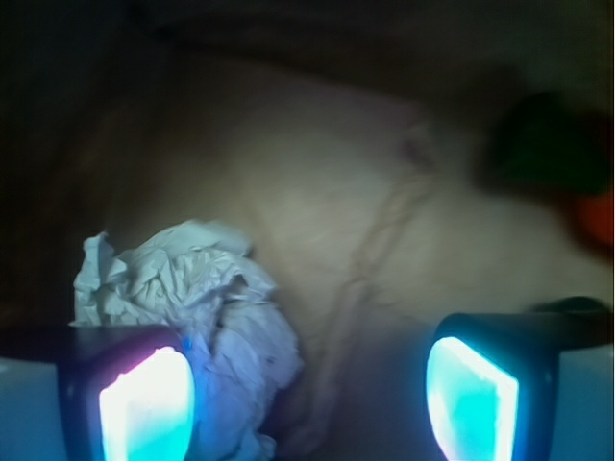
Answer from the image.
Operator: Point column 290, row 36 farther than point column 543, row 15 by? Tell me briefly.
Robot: by 1.0 inches
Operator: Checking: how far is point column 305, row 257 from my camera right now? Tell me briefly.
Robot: It's roughly 3.8 inches from the lens.
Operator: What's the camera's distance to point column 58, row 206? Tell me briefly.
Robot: Close to 3.7 inches.
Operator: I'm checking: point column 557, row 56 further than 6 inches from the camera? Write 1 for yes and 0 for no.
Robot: 0
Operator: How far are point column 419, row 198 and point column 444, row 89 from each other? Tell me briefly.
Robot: 1.3 inches
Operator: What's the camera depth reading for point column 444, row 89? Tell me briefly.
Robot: Roughly 3.7 inches.
